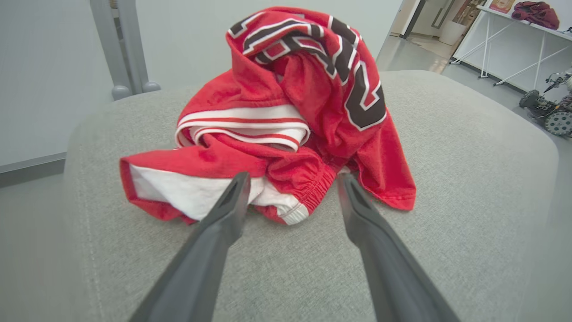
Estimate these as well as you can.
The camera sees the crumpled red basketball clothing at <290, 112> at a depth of 179 millimetres.
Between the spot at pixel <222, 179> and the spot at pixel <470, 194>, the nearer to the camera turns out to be the spot at pixel <222, 179>.
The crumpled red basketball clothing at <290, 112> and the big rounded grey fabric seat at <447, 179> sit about 260 millimetres from each other.
